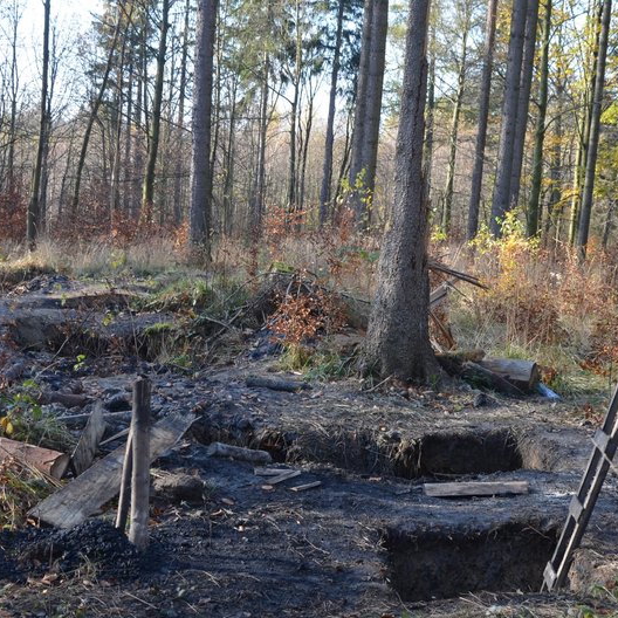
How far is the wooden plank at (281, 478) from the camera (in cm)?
468.4
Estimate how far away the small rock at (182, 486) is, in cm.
405.9
